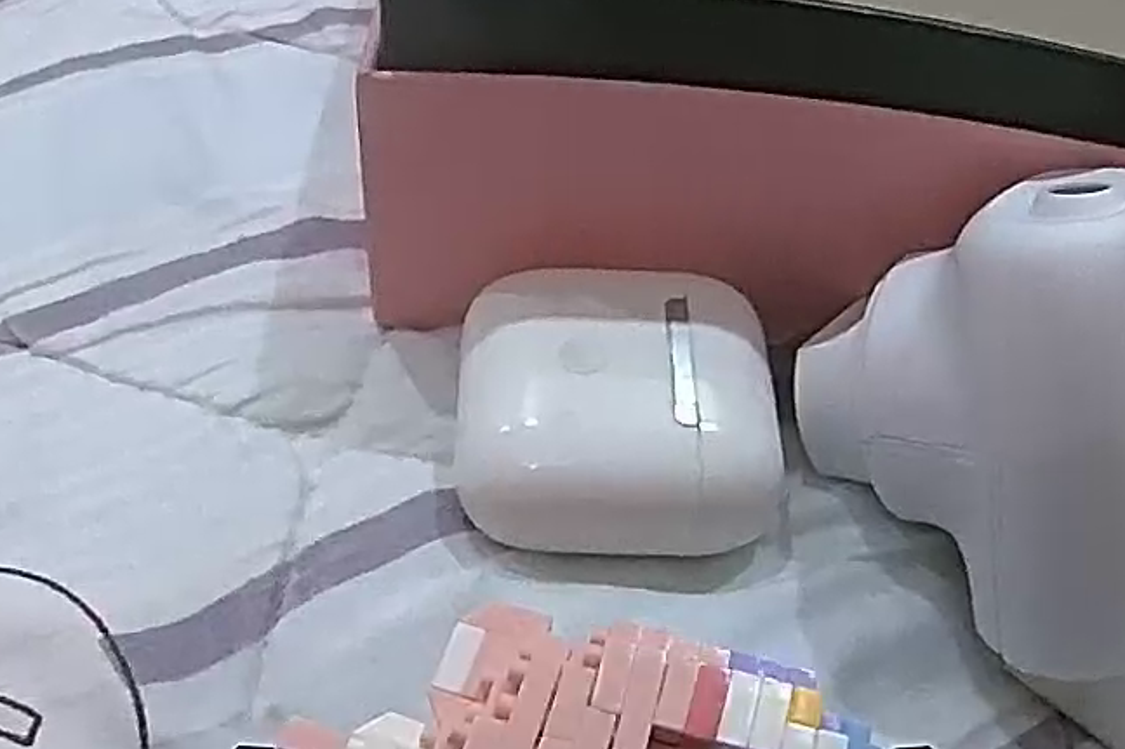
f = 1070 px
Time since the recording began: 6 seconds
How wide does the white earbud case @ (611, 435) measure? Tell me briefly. About 4.2 cm across.
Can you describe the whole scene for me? A pale fabric with grayish-purple bands is spread out under a few objects. A pink box with a dark inside stands at the back, with a rounded white case in front of it and a larger matte white object to the right. Part of a colorful brick model shows at the bottom, and a pale rounded shape with a black outline is at the lower left.
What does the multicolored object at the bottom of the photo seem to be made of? Small plastic building bricks
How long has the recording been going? 6 seconds
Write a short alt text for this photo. Several small items, including a glossy white case and a pink block model, rest on patterned fabric.
